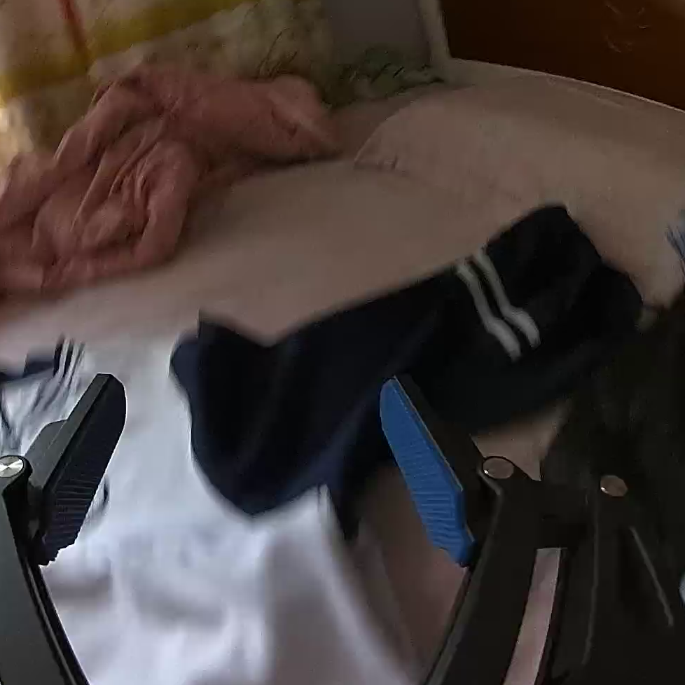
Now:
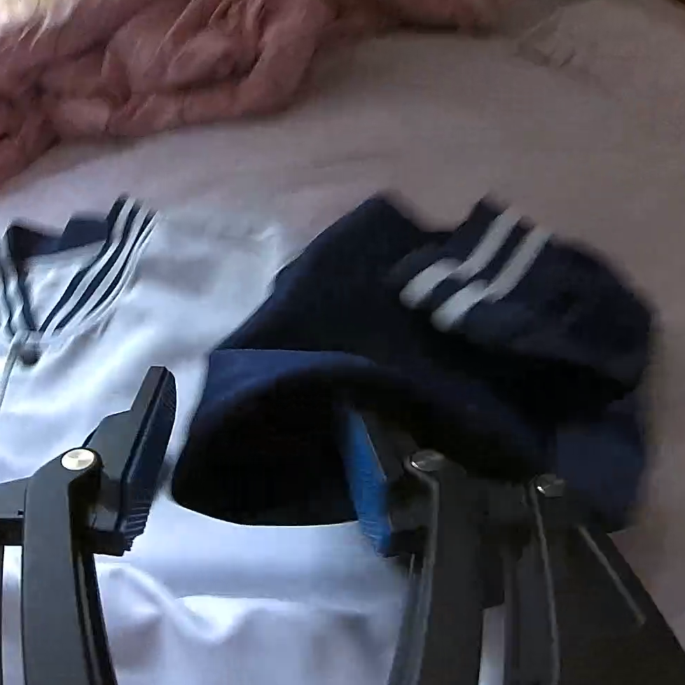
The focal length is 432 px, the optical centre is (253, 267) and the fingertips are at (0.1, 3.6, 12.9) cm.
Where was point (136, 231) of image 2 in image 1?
[74, 359]
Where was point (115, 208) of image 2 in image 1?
[58, 344]
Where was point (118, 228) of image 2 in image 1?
[63, 358]
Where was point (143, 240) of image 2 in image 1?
[79, 364]
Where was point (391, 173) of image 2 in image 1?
[240, 301]
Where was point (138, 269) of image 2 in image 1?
[79, 384]
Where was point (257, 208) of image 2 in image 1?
[153, 336]
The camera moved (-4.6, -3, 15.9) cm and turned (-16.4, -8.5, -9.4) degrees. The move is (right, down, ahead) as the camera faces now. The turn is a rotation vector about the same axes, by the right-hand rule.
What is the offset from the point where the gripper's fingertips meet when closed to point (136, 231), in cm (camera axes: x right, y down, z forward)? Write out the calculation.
Same point in image 1: (74, 359)
Lens distortion: too large to triangulate
Depth by eye ~ 32.6 cm
Right of the camera ~ -9.1 cm
Down from the camera ~ -2.8 cm
From the fingertips = (right, down, depth) - fingertips = (-9.1, -2.8, 32.6) - (0.1, 3.6, 12.9) = (-9.2, -6.4, 19.7) cm
Would the fingertips close on that exact spot? no
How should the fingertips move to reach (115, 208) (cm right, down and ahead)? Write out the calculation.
Same point in image 1: (58, 344)
Lens distortion: too large to triangulate
Depth by eye ~ 34.5 cm
Right of the camera ~ -11.5 cm
Down from the camera ~ -4.9 cm
From the fingertips = (right, down, depth) - fingertips = (-11.5, -4.9, 34.5) - (0.1, 3.6, 12.9) = (-11.6, -8.5, 21.6) cm
Would the fingertips close on that exact spot? no
